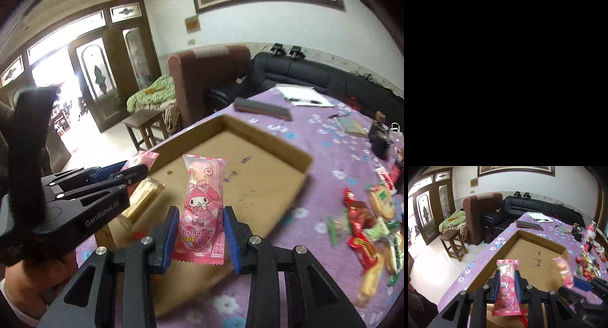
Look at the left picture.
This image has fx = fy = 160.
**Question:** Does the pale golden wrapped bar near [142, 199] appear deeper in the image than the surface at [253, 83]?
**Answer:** no

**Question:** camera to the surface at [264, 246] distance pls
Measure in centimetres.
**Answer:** I'd estimate 6.8 centimetres.

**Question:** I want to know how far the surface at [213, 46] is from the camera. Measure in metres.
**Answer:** Depth: 1.120 metres.

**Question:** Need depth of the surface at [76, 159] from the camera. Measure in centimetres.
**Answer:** It's 197.7 centimetres away.

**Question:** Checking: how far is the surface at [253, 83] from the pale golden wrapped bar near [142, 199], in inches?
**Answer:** Close to 61.2 inches.

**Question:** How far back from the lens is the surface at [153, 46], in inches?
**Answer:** The camera is 91.3 inches from the surface at [153, 46].

